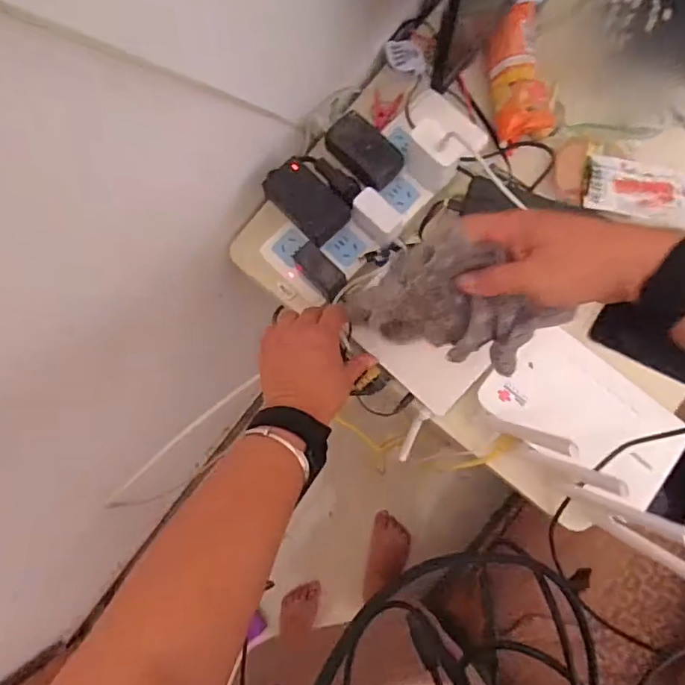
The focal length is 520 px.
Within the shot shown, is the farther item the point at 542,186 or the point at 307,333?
the point at 542,186

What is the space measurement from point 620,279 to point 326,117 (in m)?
0.38

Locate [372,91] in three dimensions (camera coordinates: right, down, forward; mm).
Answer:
(36, -301, 619)

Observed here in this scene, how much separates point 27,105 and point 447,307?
1.335 ft

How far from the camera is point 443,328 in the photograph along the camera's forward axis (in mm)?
408

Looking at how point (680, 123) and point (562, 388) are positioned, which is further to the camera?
point (680, 123)

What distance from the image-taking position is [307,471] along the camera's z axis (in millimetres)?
404

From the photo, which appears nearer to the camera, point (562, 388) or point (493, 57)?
point (562, 388)

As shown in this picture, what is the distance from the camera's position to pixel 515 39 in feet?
1.87

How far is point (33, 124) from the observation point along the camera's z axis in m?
0.46

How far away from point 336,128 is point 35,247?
1.015ft

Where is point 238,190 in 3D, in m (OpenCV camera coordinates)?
(-0.134, -0.196, 0.666)

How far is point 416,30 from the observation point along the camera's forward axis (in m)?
0.62

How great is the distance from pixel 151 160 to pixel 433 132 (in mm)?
311

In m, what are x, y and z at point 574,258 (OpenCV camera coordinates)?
(0.143, -0.052, 0.318)

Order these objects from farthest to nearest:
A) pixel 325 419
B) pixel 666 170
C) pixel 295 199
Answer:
pixel 666 170 > pixel 295 199 > pixel 325 419

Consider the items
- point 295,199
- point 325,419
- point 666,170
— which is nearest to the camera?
point 325,419

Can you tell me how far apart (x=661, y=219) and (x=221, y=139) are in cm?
51.6

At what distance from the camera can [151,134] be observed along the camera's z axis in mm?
573

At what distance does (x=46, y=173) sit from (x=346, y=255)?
0.971 ft

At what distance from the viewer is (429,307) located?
40.2 cm

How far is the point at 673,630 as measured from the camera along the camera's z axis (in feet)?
2.66

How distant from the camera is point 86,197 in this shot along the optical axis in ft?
1.68
